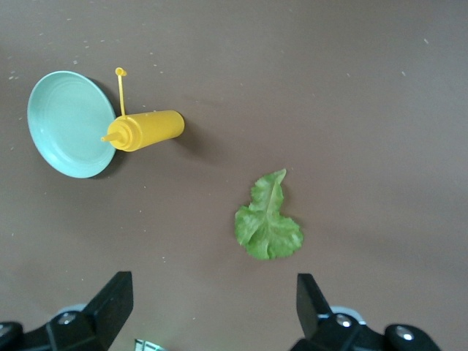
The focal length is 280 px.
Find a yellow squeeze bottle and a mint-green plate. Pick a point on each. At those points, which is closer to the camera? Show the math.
Yellow squeeze bottle: pixel (132, 131), depth ≈ 35.8 cm
Mint-green plate: pixel (70, 112), depth ≈ 54.1 cm
Compare the depths: 35.8 < 54.1
Answer: yellow squeeze bottle
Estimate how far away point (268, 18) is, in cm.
41.5
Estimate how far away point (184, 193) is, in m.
0.530
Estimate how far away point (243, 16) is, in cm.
42.3
